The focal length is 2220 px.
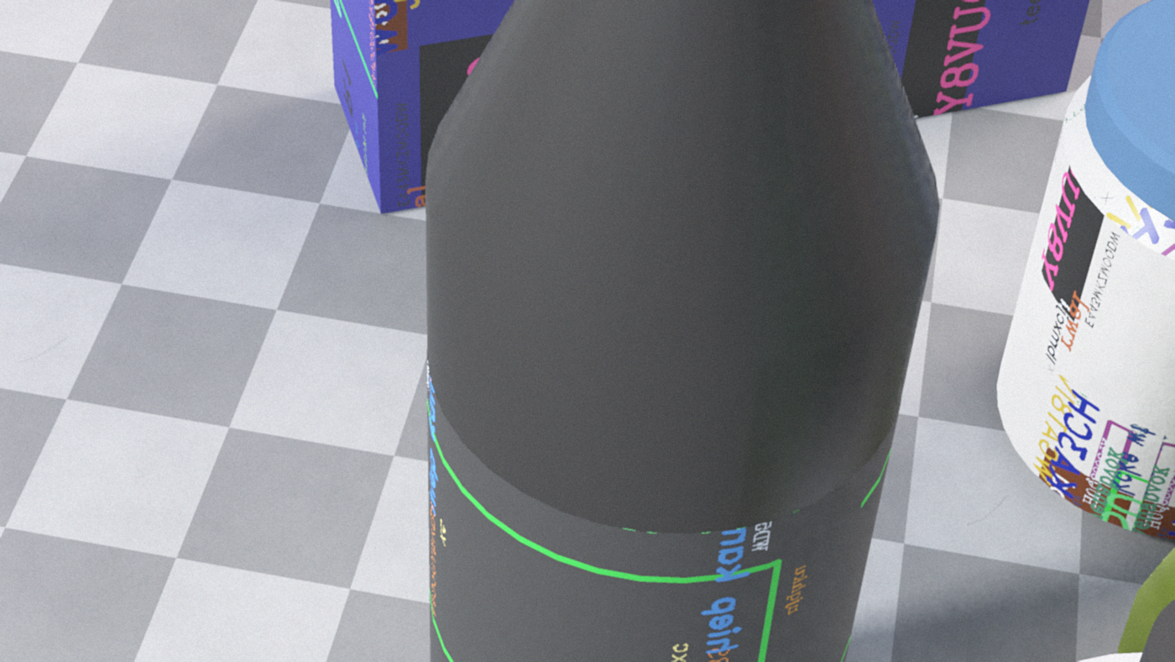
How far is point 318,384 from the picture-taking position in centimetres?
54.9

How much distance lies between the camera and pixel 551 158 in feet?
0.980

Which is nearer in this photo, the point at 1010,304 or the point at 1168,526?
the point at 1168,526

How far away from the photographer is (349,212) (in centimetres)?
59.3

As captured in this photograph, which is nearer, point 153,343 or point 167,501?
point 167,501

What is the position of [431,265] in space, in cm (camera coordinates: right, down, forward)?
(-2.3, -1.0, 32.8)

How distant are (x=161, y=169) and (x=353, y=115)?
5.4 cm

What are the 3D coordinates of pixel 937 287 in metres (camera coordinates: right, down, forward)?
(0.092, -0.011, 0.583)

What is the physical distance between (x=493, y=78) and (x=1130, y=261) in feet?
0.682

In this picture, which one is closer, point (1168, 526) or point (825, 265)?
point (825, 265)

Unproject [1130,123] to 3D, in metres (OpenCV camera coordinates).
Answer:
(0.113, -0.043, 0.463)

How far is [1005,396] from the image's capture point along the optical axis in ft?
1.767

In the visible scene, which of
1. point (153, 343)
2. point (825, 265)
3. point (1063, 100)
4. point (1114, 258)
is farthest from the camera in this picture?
point (1063, 100)

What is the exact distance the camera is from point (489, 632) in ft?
1.194

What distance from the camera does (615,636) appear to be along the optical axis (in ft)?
1.140

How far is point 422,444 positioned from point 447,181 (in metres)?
0.226

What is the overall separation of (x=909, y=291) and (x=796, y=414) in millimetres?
24

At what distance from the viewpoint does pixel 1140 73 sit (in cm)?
47.4

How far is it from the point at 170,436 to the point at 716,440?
251 mm

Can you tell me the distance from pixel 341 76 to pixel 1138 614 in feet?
0.888

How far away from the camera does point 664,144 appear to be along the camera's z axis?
0.955 feet

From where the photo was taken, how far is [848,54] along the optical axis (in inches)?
11.64

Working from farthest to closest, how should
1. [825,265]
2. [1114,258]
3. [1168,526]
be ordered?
[1168,526]
[1114,258]
[825,265]
